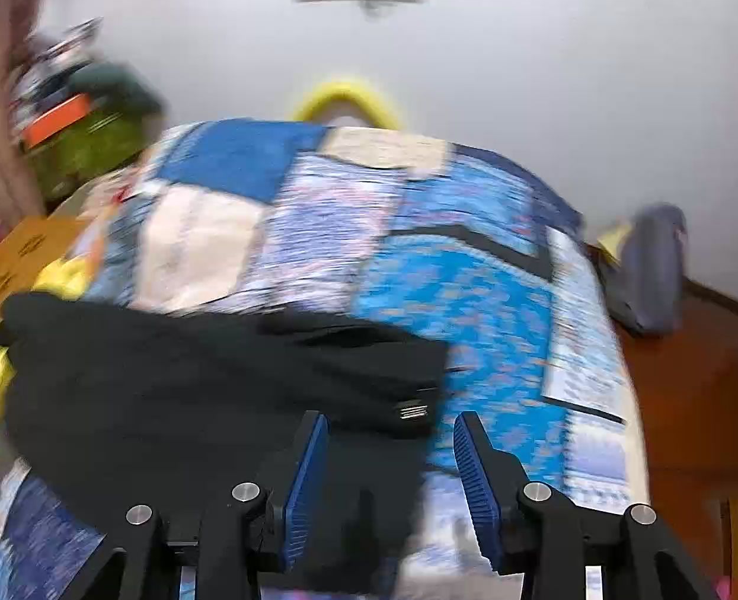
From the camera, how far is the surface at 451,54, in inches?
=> Around 37.4 inches.
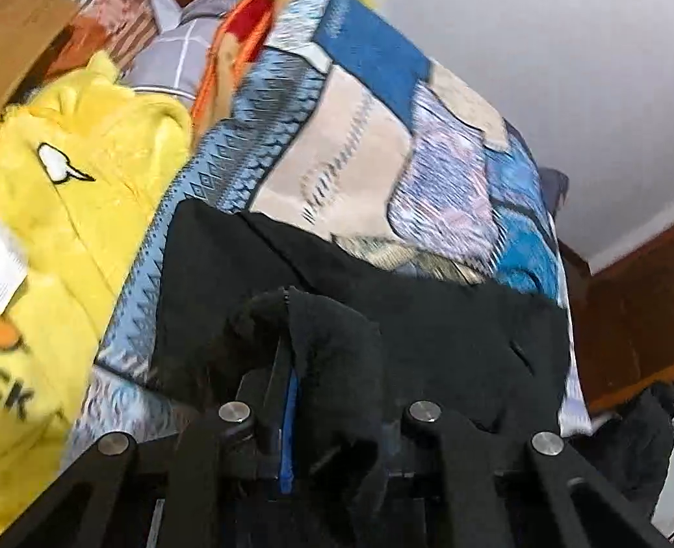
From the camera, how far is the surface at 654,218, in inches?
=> Around 66.5 inches.
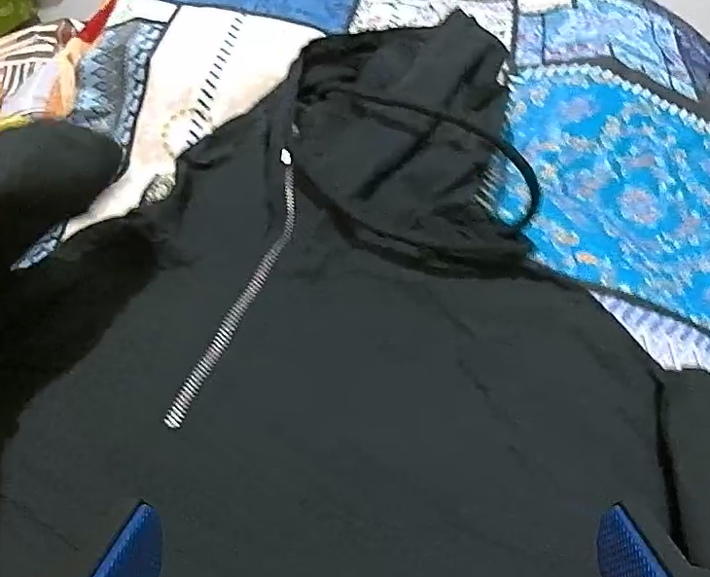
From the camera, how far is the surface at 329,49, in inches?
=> Around 19.3 inches.
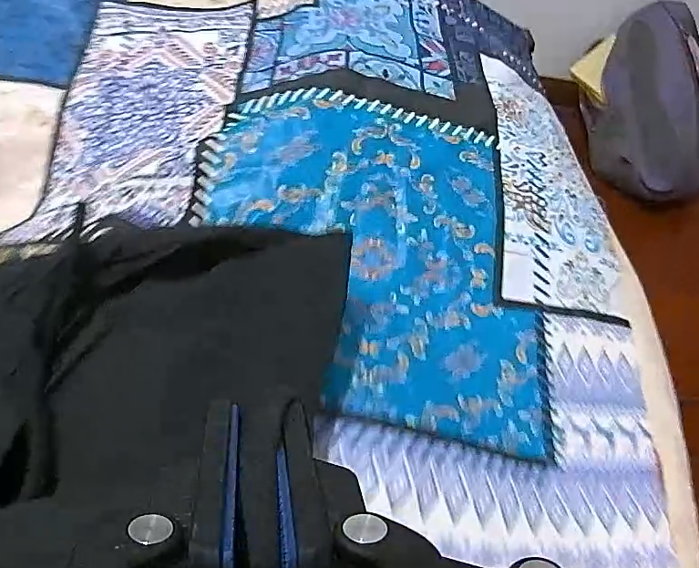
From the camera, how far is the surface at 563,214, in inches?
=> Around 16.4 inches.
